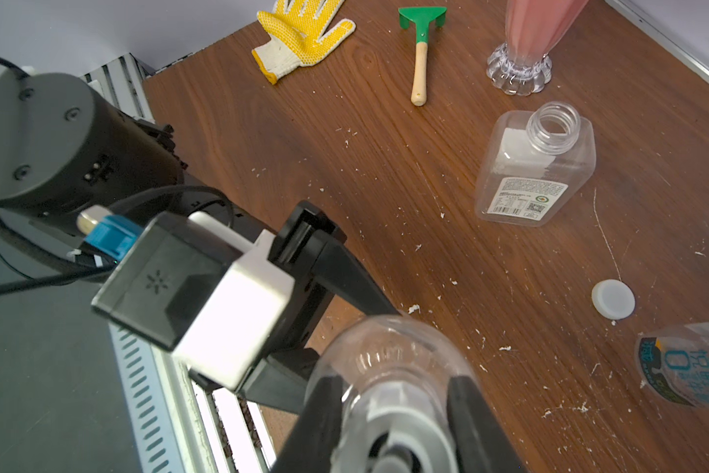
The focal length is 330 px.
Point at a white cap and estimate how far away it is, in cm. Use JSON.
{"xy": [615, 302], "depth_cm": 37.3}
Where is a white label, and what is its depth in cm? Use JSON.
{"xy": [527, 198], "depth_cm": 34.8}
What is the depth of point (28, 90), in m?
0.143
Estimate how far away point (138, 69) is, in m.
0.562
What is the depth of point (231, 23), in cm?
60.8
